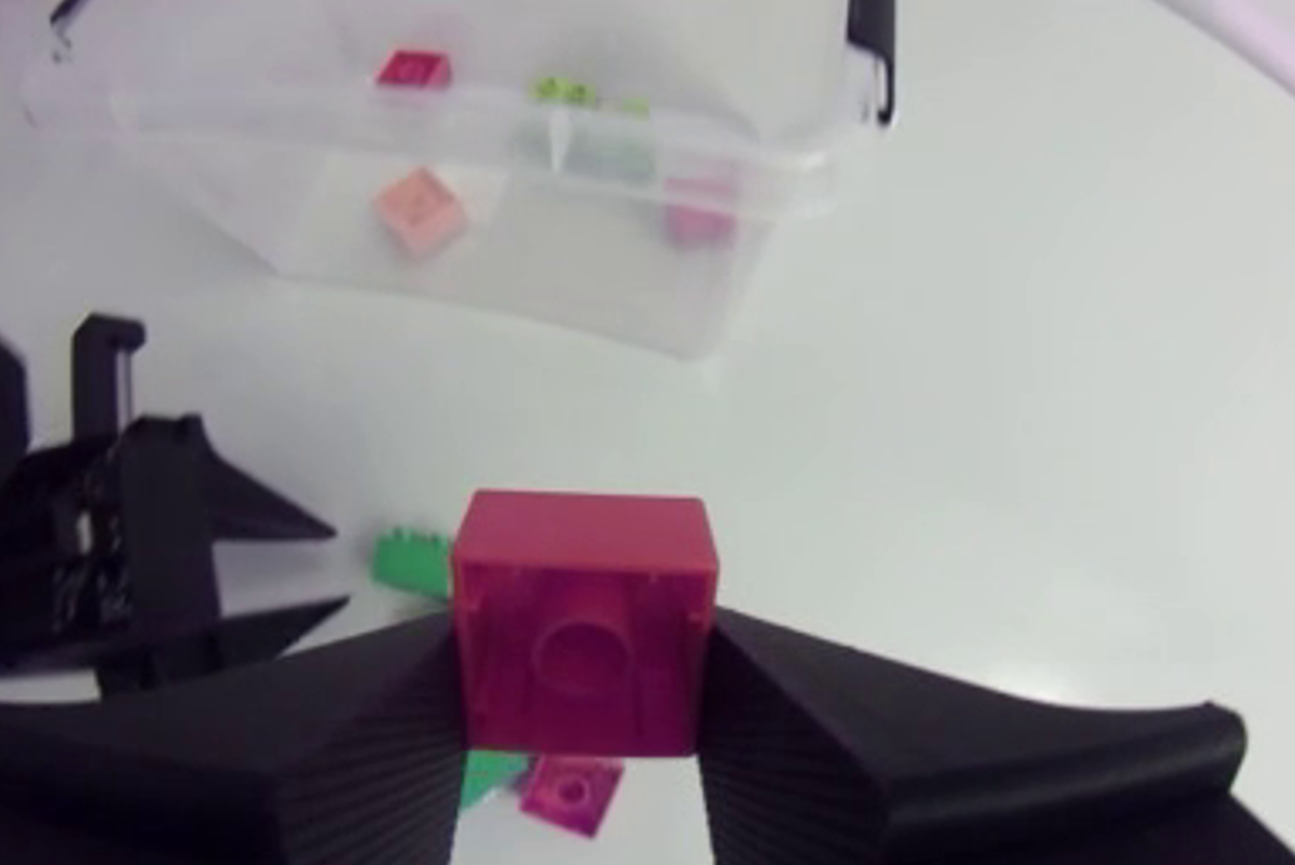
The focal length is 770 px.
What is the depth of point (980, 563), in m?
0.293
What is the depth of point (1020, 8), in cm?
38.7
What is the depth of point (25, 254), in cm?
39.6
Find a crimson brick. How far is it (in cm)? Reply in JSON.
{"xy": [586, 614], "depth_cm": 8.8}
